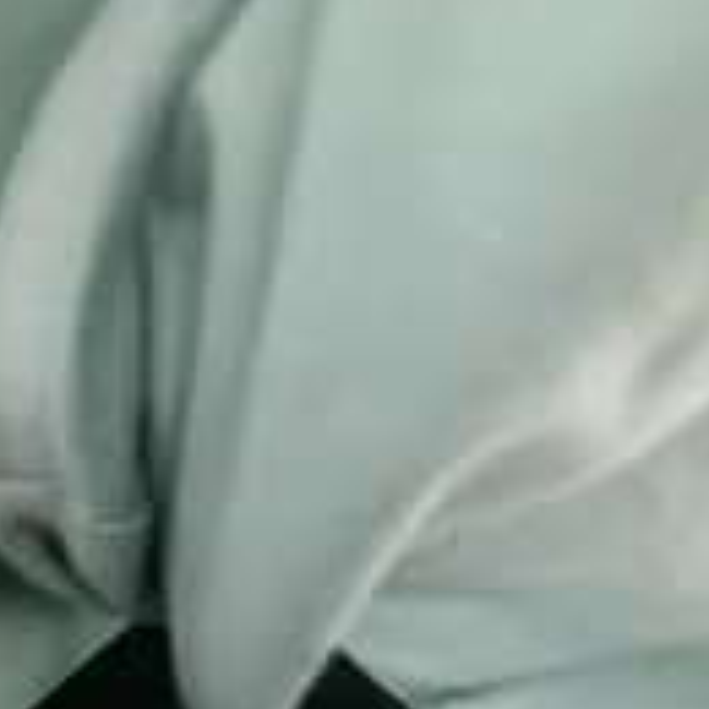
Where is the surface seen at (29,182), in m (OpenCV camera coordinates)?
(-0.033, -0.017, 0.131)

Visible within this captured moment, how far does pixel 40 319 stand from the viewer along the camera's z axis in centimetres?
13.4

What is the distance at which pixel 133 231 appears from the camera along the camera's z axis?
0.454 ft

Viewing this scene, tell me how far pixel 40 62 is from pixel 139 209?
18 millimetres

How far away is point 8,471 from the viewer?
0.140 meters

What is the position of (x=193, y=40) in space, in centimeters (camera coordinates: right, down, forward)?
(-1.6, -3.2, 13.4)

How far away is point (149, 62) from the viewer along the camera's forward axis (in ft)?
0.436

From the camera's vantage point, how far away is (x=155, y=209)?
139 millimetres

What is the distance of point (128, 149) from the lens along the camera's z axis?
134 millimetres

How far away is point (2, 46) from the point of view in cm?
12.4

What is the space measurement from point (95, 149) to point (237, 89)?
1.6 centimetres

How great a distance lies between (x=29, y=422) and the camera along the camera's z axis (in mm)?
137

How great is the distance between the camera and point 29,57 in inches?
4.99

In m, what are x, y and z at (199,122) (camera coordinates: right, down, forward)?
(-0.016, -0.024, 0.136)
